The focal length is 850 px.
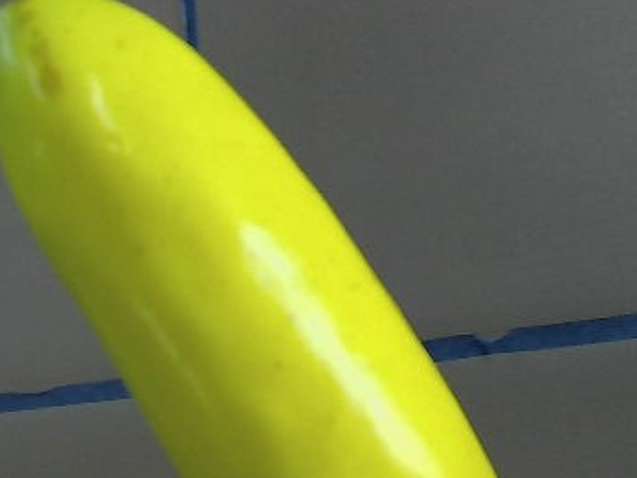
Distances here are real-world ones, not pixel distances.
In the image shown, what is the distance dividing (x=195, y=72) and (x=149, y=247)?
2.8 centimetres

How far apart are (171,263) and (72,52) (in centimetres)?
3.1

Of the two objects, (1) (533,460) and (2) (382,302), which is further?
(1) (533,460)

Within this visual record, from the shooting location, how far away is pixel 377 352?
109 mm

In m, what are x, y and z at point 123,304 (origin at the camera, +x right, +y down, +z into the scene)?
(-0.024, 0.008, 0.108)

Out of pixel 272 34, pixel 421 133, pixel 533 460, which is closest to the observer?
pixel 533 460

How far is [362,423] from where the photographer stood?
0.340 feet

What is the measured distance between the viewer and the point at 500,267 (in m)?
0.357

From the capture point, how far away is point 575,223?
350 mm

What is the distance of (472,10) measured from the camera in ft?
1.275

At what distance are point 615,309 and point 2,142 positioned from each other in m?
0.276

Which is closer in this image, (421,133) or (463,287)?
(463,287)

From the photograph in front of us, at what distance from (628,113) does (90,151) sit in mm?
293

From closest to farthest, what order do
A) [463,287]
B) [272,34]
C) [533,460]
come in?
[533,460] < [463,287] < [272,34]

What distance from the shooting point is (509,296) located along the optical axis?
1.158 ft

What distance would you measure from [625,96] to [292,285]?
0.288 m

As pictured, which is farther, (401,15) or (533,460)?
(401,15)

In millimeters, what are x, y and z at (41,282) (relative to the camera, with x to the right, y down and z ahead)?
(-141, 22, 440)

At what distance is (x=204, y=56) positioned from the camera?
43.5cm

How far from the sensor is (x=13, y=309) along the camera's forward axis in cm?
44.2

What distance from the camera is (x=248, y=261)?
0.106 m

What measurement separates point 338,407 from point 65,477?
344 millimetres

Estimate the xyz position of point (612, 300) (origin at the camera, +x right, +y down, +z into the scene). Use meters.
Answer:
(0.119, 0.025, 0.338)
